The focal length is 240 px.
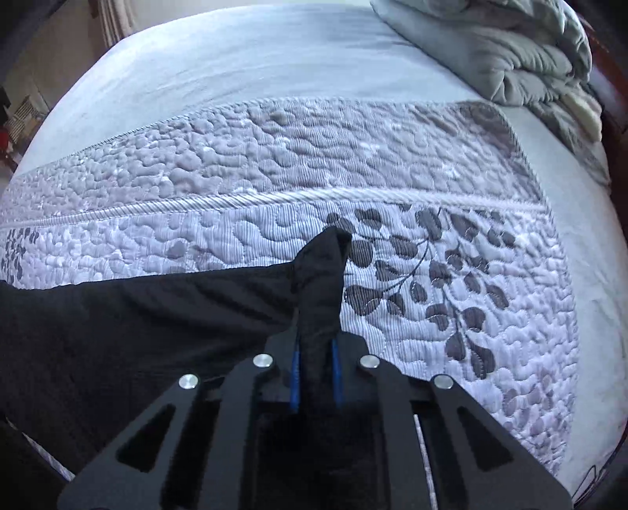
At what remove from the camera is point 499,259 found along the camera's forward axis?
16.8cm

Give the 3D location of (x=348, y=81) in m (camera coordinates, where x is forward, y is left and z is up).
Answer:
(0.271, -0.046, 0.248)

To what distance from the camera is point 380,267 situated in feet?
0.536

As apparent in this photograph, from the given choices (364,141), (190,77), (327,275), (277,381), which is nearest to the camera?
(277,381)

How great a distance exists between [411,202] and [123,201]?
27.6 cm

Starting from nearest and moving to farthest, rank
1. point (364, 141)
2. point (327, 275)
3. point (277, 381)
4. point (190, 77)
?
point (277, 381)
point (327, 275)
point (364, 141)
point (190, 77)

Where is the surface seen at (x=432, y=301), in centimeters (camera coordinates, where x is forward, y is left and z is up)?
(15.4, -8.2, -3.1)

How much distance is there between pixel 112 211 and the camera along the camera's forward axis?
0.179 m

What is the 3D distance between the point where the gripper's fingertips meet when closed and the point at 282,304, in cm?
2.6

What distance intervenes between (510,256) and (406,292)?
0.120m

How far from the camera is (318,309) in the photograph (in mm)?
120

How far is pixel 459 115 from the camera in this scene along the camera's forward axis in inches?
9.35

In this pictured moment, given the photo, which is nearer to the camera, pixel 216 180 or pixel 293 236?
pixel 293 236

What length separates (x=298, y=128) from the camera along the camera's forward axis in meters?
0.222

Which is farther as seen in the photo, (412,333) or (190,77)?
(190,77)

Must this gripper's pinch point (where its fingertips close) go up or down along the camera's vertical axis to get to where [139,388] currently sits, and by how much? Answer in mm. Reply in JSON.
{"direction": "down", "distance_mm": 54}

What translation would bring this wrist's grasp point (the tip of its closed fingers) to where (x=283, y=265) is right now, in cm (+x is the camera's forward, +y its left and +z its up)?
(2.4, 2.2, 3.1)

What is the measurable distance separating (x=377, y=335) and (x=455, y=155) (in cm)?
20.8

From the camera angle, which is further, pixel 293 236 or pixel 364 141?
pixel 364 141

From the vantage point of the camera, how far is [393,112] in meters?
0.239

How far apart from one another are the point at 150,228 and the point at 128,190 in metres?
0.074

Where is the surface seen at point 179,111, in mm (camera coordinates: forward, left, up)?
(245, 185, 198)

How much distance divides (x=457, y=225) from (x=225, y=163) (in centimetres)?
21.6

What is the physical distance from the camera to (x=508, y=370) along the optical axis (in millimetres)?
128

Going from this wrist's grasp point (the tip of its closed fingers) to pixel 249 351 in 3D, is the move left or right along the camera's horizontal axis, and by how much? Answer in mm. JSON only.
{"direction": "left", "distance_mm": 41}

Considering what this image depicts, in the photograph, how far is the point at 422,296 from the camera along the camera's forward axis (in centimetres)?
15.5

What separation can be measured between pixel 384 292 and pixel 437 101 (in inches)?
11.78
